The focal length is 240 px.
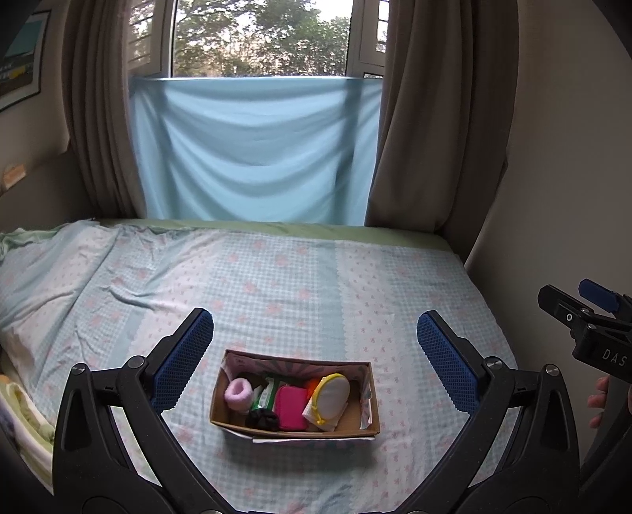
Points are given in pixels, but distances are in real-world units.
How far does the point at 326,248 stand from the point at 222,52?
3.272 feet

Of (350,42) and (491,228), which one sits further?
(491,228)

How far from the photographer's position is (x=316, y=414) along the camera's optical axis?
38.9 cm

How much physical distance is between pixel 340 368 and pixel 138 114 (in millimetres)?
1402

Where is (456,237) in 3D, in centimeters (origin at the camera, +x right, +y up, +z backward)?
(67.5, 2.0, -104.5)

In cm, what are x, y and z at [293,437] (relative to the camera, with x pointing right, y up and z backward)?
(-4.2, -35.4, -33.3)

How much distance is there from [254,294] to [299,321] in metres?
0.17

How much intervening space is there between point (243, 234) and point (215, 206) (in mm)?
417

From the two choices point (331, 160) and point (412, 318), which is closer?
point (412, 318)

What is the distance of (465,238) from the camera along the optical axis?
40.43 inches

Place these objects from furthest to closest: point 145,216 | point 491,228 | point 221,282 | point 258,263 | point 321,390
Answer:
point 145,216 → point 491,228 → point 258,263 → point 221,282 → point 321,390

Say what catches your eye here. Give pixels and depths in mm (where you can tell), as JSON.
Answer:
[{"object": "bed", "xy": [277, 277], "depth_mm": 783}, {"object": "daylit window", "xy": [261, 40]}]

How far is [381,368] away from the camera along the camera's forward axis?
0.55 metres

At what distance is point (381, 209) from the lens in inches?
40.83

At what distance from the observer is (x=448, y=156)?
81.4 cm

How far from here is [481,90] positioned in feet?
2.18

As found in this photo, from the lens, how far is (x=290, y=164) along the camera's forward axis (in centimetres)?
110.4

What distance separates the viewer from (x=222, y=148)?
40.94 inches
